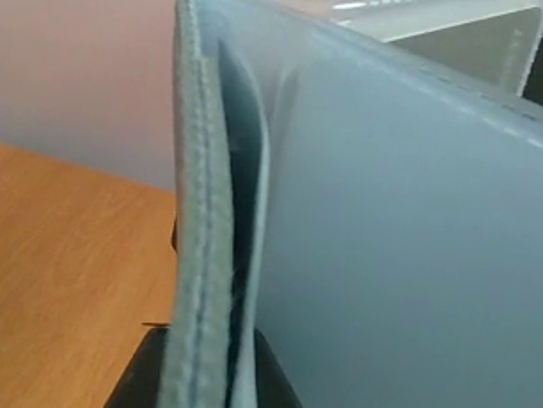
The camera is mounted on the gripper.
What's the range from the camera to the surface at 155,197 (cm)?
80.0 cm
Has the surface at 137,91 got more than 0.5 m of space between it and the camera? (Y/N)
Y
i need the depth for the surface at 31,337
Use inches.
22.9 in
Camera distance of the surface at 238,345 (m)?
0.087 m
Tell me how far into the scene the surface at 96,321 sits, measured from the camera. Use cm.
61.4 cm
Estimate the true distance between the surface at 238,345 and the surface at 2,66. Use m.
0.833 m
